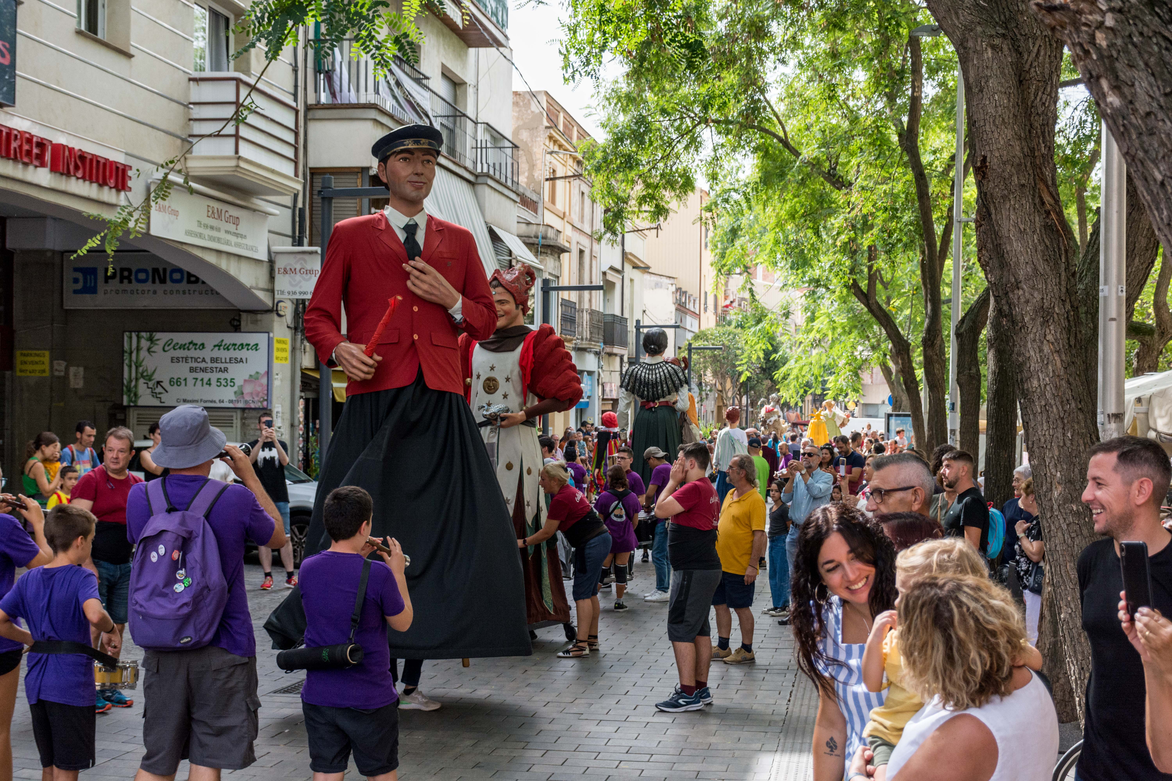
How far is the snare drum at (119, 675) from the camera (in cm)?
496.1
